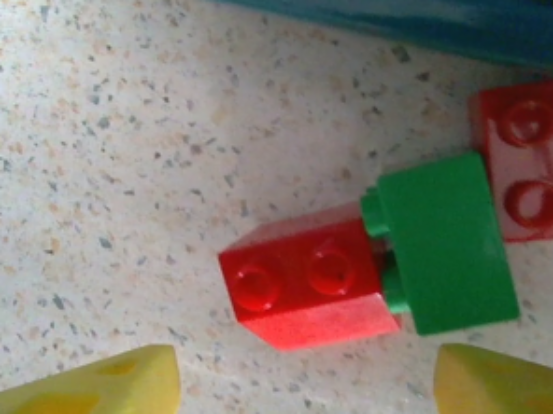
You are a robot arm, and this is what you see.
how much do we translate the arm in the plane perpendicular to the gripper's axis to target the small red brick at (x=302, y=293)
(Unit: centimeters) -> 0.0 centimeters to the left, then 1.3 centimeters up
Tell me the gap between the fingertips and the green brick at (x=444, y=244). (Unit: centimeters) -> roughly 3.7 centimeters
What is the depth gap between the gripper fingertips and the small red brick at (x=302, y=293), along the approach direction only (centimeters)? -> roughly 0.7 centimeters
